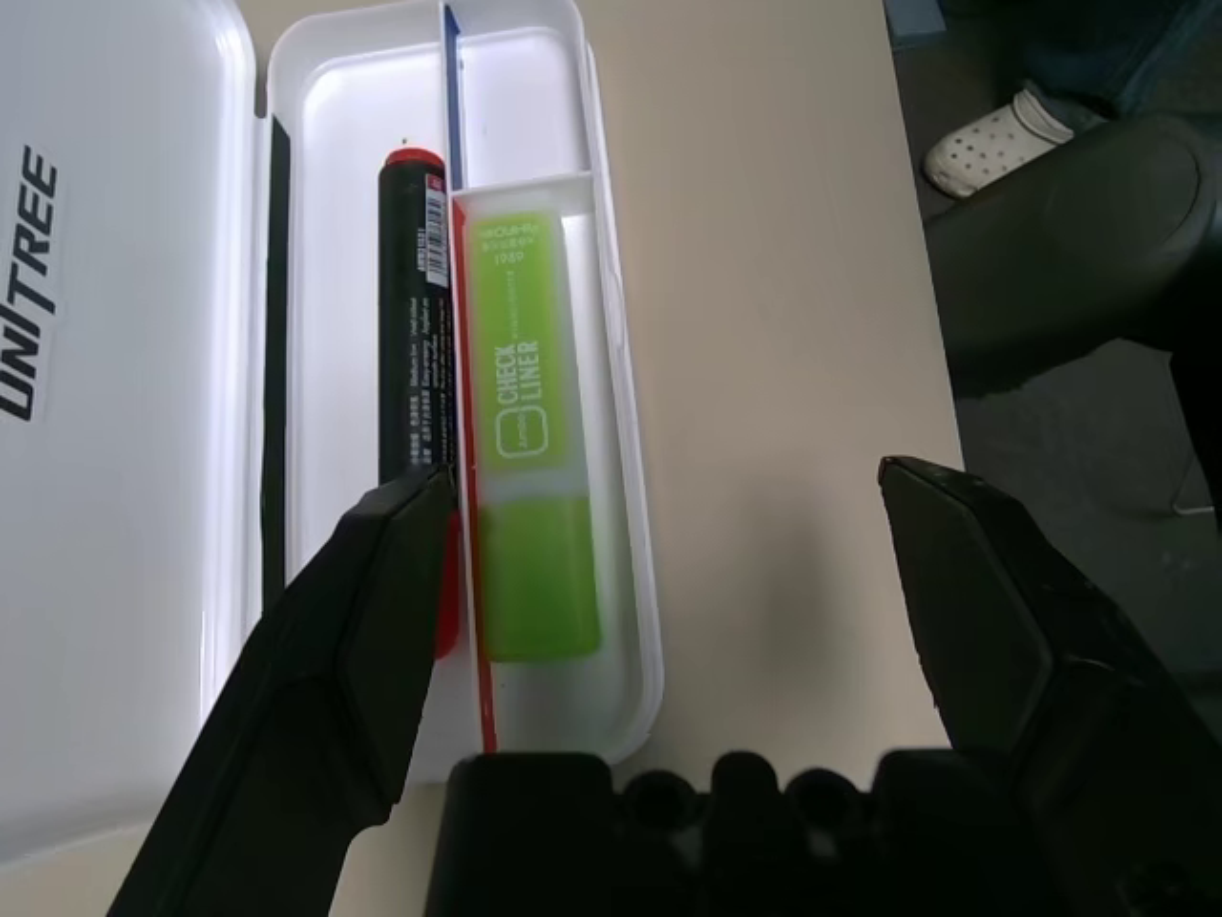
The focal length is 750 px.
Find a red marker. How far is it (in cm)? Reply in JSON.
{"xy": [419, 363], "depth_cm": 17.1}
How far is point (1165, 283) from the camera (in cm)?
29.9
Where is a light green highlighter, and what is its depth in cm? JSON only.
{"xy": [533, 447], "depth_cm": 16.6}
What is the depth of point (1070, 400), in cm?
89.1
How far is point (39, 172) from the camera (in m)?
0.141
